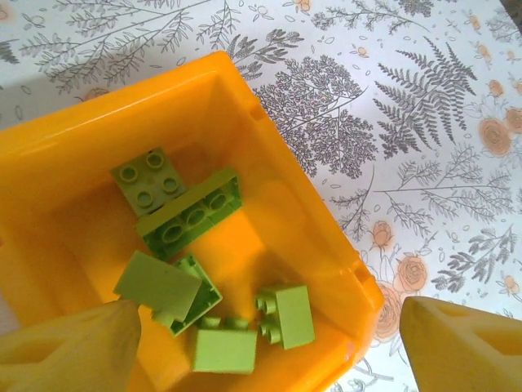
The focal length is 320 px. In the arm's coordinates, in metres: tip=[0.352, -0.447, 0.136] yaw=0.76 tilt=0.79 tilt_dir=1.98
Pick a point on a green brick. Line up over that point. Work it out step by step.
Green brick: at (287, 324)
Spot straight below the gripper: (219, 302)
Error right in the picture ≈ 0.038 m
Error up in the picture ≈ -0.012 m
Picture right, in the arm's axes = (cos(yaw), sin(yaw)) = (cos(0.76), sin(0.76)) = (0.725, 0.689)
Picture up, in the arm's axes = (-sin(yaw), cos(yaw)) = (-0.689, 0.725)
Move = error right * picture right + error up * picture up = 0.038 * (0.725, 0.689) + (-0.012) * (-0.689, 0.725) = (0.036, 0.017) m
Target = tip + move = (0.352, -0.447) + (0.036, 0.017) = (0.388, -0.430) m
Distance to move = sqrt(0.036^2 + 0.017^2) = 0.040 m
Already lined up (within 0.02 m)? 0.040 >= 0.02, so no
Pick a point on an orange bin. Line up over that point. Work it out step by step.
Orange bin: at (69, 237)
Spot straight below the gripper: (219, 302)
Error right in the picture ≈ -0.080 m
Error up in the picture ≈ 0.035 m
Picture right, in the arm's axes = (cos(yaw), sin(yaw)) = (cos(0.76), sin(0.76)) = (0.725, 0.689)
Picture up, in the arm's axes = (-sin(yaw), cos(yaw)) = (-0.689, 0.725)
Move = error right * picture right + error up * picture up = -0.080 * (0.725, 0.689) + 0.035 * (-0.689, 0.725) = (-0.082, -0.030) m
Target = tip + move = (0.352, -0.447) + (-0.082, -0.030) = (0.270, -0.477) m
Distance to move = sqrt((-0.082)^2 + (-0.030)^2) = 0.087 m
Already lined up (within 0.02 m)? 0.087 >= 0.02, so no
